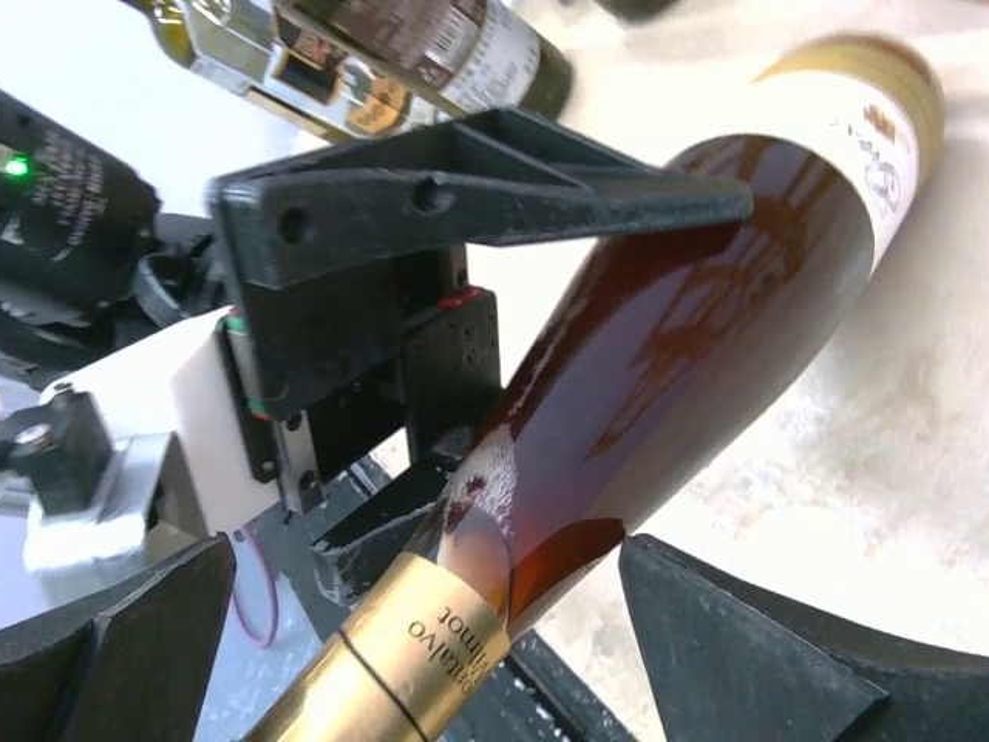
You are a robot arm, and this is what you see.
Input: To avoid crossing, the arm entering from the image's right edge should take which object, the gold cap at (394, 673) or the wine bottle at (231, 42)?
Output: The gold cap.
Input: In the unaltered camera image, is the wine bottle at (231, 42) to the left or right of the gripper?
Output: Left.
